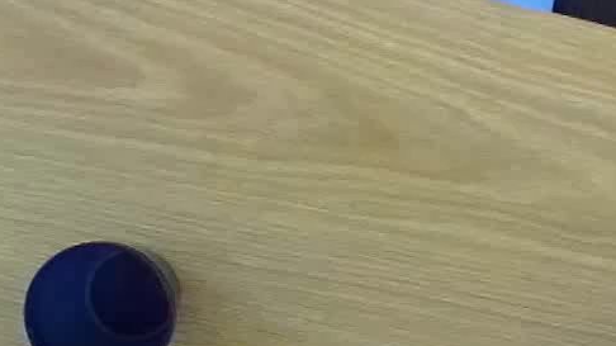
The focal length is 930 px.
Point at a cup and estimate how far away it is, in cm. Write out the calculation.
Pixel: (100, 317)
Endpoints: (23, 315), (175, 315)
Size in pixels = 175 - 23 = 152 px
Actual size ≈ 8.6 cm
Depth = focal length * actual size / size in pixels = 930 * 8.6 / 152 = 52.6 cm
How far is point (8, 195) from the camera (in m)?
0.544
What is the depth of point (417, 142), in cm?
55.3
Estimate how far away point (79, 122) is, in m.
0.540
